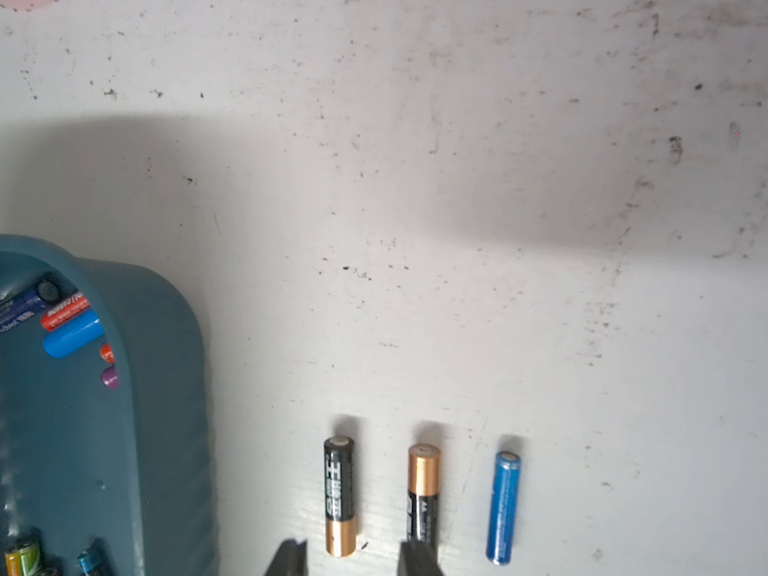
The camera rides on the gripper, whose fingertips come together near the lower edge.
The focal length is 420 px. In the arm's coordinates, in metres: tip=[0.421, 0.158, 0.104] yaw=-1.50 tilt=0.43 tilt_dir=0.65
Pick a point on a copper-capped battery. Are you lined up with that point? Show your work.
Copper-capped battery: at (422, 455)
Where the gripper would land: (396, 421)
Error right in the image ~ 0.012 m
Error up in the image ~ -0.009 m
Image right, in the arm's axes = (cos(yaw), sin(yaw)) = (cos(-1.50), sin(-1.50)) = (0.071, -0.997)
Image up, in the arm's axes = (-sin(yaw), cos(yaw)) = (0.997, 0.071)
Move = error right * image right + error up * image up = 0.012 * (0.071, -0.997) + (-0.009) * (0.997, 0.071) = (-0.008, -0.013) m
New position = tip + move = (0.421, 0.158) + (-0.008, -0.013) = (0.413, 0.145) m
Distance to move = sqrt((-0.008)**2 + (-0.013)**2) = 0.015 m
Lined up (within 0.02 m)? 0.015 < 0.02, so yes
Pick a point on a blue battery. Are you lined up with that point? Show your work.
Blue battery: at (506, 484)
Where the gripper would land: (396, 421)
Error right in the image ~ 0.046 m
Error up in the image ~ -0.017 m
Image right, in the arm's axes = (cos(yaw), sin(yaw)) = (cos(-1.50), sin(-1.50)) = (0.071, -0.997)
Image up, in the arm's axes = (-sin(yaw), cos(yaw)) = (0.997, 0.071)
Move = error right * image right + error up * image up = 0.046 * (0.071, -0.997) + (-0.017) * (0.997, 0.071) = (-0.014, -0.047) m
New position = tip + move = (0.421, 0.158) + (-0.014, -0.047) = (0.407, 0.111) m
Distance to move = sqrt((-0.014)**2 + (-0.047)**2) = 0.049 m
Lined up (within 0.02 m)? 0.049 >= 0.02, so no
